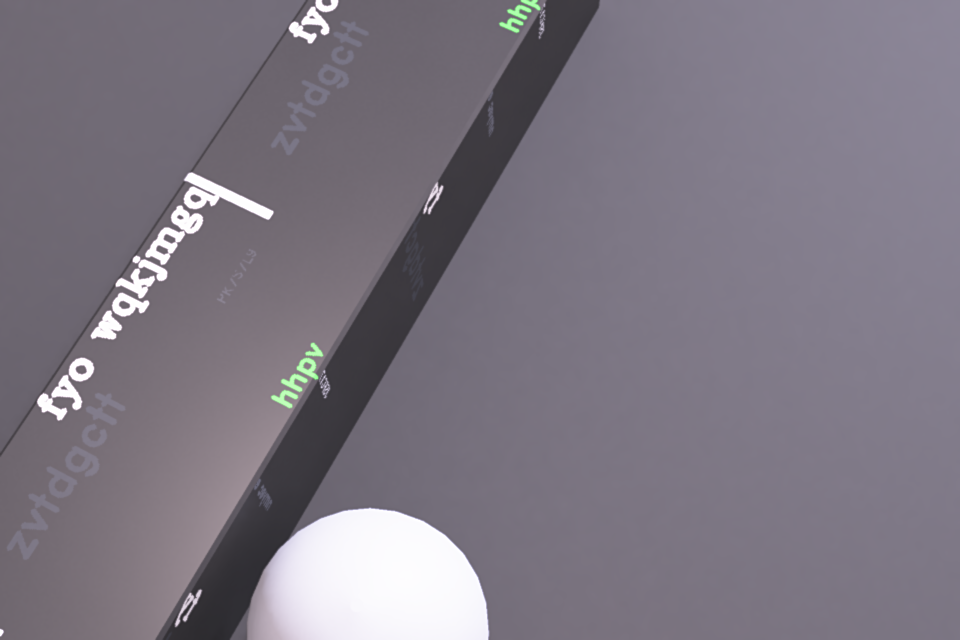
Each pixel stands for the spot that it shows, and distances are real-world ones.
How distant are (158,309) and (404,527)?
0.059 meters

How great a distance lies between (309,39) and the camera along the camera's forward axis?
284 millimetres

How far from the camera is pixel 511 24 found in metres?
0.285

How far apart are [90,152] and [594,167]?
0.365 feet

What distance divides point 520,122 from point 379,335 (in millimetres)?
61

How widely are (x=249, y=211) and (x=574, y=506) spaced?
8.6cm

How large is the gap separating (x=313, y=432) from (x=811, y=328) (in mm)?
107

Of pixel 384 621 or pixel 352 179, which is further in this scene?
pixel 352 179

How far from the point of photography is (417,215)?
270mm

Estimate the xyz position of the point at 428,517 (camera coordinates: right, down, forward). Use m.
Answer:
(-0.010, 0.039, 0.290)

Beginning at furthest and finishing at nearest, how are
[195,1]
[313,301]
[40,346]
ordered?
[195,1]
[40,346]
[313,301]

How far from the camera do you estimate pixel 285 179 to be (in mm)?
272

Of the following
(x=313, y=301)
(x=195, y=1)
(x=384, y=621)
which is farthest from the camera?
(x=195, y=1)

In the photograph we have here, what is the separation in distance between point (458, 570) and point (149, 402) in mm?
61

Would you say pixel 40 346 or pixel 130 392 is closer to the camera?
pixel 130 392

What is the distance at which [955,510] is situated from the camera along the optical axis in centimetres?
28.8

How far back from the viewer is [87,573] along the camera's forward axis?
0.802 feet

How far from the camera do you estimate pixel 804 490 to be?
0.291m

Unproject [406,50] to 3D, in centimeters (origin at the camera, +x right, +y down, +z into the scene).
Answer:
(-1.4, -5.2, 28.3)

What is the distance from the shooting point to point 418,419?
298 millimetres

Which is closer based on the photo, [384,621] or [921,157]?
[384,621]

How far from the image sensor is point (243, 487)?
0.250 meters

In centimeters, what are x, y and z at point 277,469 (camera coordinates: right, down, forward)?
(-3.6, 2.7, 25.9)
